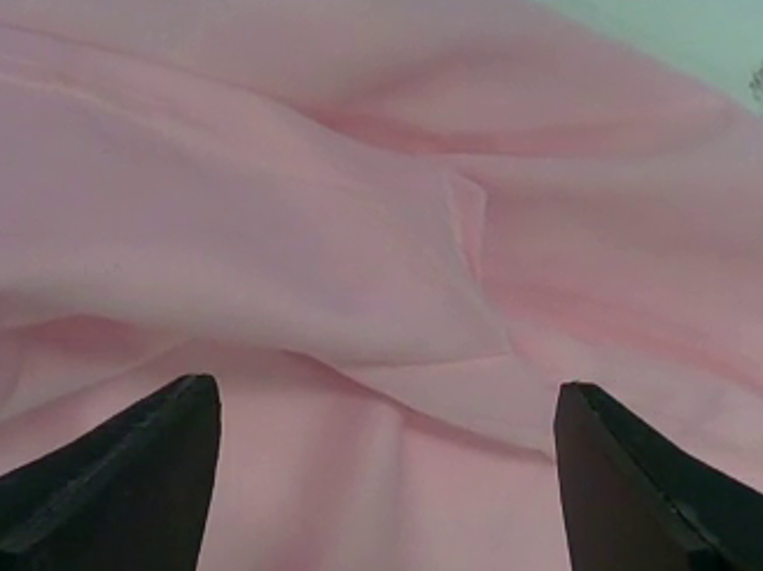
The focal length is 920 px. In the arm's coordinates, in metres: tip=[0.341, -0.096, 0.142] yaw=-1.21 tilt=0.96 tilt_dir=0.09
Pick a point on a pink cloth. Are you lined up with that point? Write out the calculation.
Pink cloth: at (239, 141)
Going straight down, the gripper lands at: (252, 366)
Offset right in the picture ≈ -0.008 m
Offset up in the picture ≈ 0.062 m
Picture right, in the arm's axes = (cos(yaw), sin(yaw)) = (cos(-1.21), sin(-1.21)) = (0.353, -0.936)
Picture up, in the arm's axes = (-sin(yaw), cos(yaw)) = (0.936, 0.353)
Move = offset right · picture right + offset up · picture up = -0.008 · (0.353, -0.936) + 0.062 · (0.936, 0.353) = (0.055, 0.029) m
New position = tip + move = (0.341, -0.096) + (0.055, 0.029) = (0.396, -0.067) m
Distance to move = √(0.055² + 0.029²) = 0.062 m
Lined up (within 0.02 m)? 0.062 ≥ 0.02, so no
